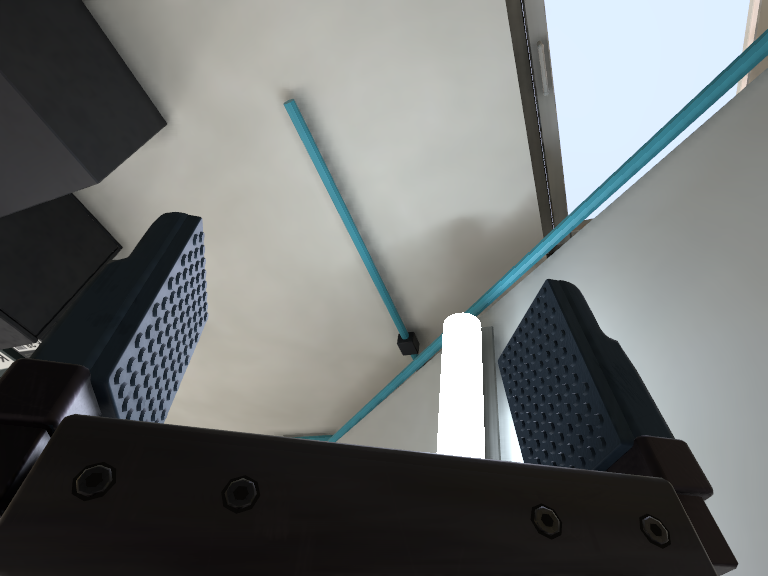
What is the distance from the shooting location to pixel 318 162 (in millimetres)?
1103

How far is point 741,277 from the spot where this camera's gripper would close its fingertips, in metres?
0.57

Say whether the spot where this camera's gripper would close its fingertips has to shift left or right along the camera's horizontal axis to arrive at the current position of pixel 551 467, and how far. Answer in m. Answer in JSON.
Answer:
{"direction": "right", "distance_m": 0.031}

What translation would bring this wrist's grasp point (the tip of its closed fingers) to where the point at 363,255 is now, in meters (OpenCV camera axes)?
(-0.056, -0.099, 1.161)

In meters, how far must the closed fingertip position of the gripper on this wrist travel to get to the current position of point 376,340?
1.51

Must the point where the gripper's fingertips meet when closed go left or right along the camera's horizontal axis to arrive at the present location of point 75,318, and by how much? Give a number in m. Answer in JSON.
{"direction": "left", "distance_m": 0.052}

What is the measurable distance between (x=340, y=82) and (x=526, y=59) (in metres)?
0.48

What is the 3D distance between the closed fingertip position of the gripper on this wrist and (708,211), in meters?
0.65

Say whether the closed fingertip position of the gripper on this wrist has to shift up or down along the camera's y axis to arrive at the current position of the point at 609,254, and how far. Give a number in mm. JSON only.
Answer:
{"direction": "up", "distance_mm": 59}

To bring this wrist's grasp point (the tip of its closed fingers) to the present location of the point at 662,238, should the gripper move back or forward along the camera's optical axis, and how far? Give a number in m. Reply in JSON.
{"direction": "forward", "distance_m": 0.517}

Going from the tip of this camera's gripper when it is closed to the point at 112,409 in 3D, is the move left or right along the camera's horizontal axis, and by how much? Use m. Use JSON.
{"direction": "left", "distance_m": 0.044}

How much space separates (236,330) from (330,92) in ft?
3.35

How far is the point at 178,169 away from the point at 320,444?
4.386 feet

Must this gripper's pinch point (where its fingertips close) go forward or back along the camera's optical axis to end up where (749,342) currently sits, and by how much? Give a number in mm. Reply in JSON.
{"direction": "forward", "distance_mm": 344}

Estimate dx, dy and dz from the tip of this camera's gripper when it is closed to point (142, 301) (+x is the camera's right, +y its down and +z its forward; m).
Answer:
(-0.044, 0.000, -0.044)

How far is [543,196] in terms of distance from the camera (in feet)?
4.43

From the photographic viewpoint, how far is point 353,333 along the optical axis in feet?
5.30

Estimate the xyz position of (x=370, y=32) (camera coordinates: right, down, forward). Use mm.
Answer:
(-28, -537, 923)

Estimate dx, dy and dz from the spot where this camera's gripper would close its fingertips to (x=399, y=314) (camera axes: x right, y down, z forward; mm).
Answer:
(57, 88, 1380)

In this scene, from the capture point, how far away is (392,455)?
0.07m
